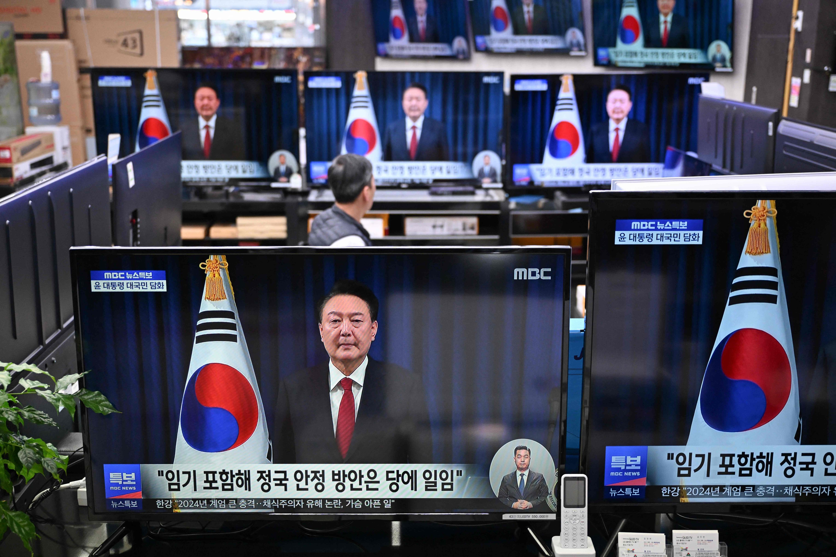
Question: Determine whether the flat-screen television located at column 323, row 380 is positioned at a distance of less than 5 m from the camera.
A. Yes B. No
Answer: A

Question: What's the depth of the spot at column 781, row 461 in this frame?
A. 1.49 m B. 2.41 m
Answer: B

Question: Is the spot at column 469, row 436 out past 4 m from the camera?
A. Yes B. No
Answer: B

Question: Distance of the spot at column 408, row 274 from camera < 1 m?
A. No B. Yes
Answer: A

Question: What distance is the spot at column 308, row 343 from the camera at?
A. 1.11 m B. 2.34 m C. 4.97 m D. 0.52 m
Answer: B

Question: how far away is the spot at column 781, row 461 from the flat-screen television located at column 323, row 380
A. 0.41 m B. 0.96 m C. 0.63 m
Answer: B

